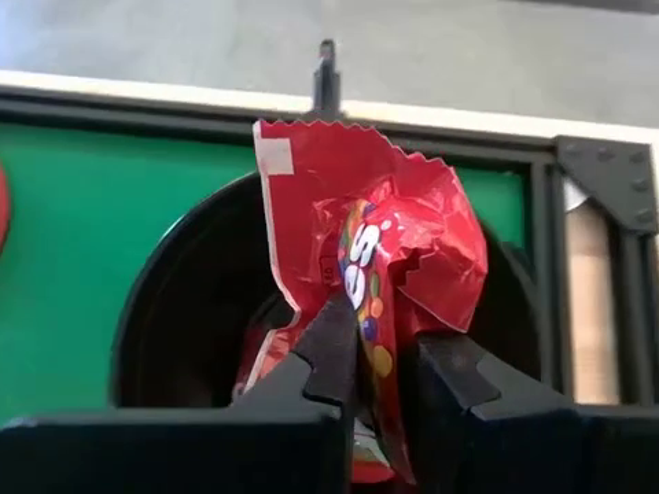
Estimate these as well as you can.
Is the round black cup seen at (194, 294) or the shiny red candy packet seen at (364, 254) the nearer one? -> shiny red candy packet
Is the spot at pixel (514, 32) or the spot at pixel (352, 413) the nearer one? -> spot at pixel (352, 413)
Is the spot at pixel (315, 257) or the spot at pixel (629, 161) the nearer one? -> spot at pixel (315, 257)
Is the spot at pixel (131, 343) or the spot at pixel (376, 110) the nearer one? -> spot at pixel (131, 343)
